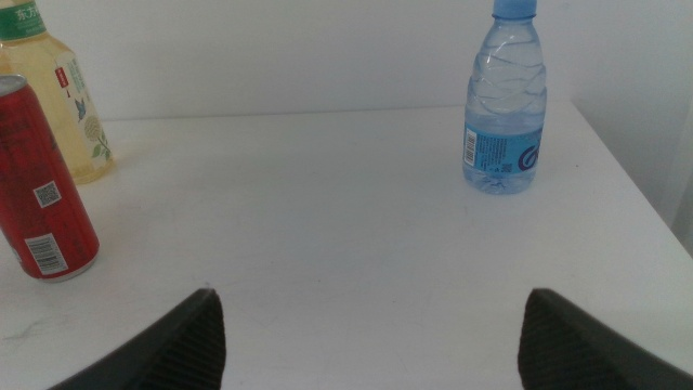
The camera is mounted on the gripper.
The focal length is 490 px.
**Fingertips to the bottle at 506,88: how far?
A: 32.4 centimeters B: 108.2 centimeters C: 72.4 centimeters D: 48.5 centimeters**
A: 32.4 centimeters

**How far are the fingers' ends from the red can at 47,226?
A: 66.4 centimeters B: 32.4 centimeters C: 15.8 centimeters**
B: 32.4 centimeters

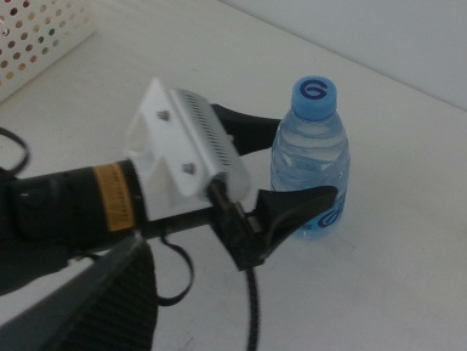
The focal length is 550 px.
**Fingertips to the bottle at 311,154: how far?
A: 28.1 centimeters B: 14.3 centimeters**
A: 28.1 centimeters

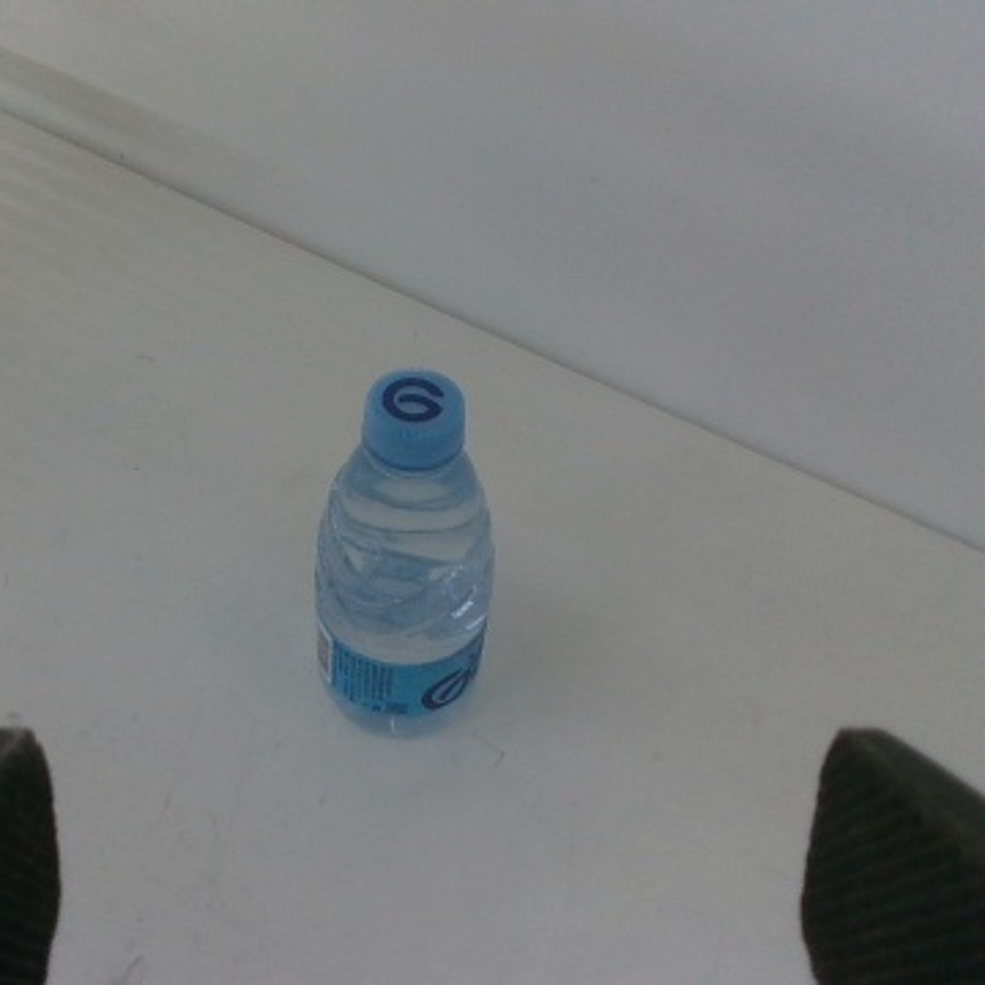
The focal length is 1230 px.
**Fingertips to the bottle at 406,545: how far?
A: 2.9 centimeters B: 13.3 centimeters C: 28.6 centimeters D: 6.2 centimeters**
C: 28.6 centimeters

